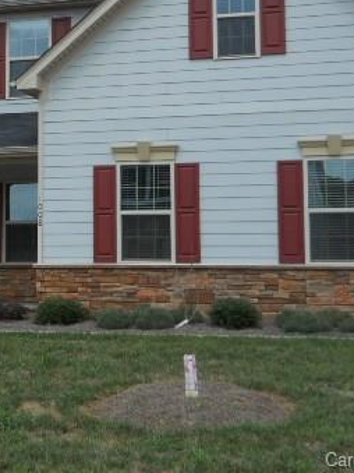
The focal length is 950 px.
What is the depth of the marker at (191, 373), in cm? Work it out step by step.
Edge pixels: (190, 353), (191, 397)
Real size across the line of sight ≈ 37.4 cm
Size in pixels = √((191 − 190)² + (397 − 353)²) = 44 px
Depth = focal length × real size ÷ size in pixels = 950 × 37.4 ÷ 44 = 807.5 cm
